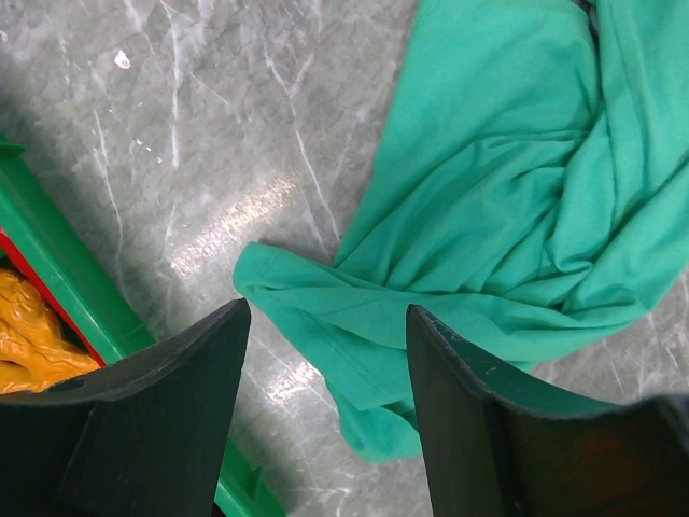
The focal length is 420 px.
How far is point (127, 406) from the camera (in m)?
0.07
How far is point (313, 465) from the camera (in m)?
0.29
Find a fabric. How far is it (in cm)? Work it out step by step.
Position in the image: (522, 212)
Edge pixels: (404, 64), (602, 338)
Size in the image = √((602 − 404)² + (338 − 64)²) = 338 px
Physical size ≈ 19.7 cm
Distance from the camera = focal length × physical size ÷ size in the image = 420 × 19.7 ÷ 338 = 24.5 cm
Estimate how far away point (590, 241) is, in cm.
25.3
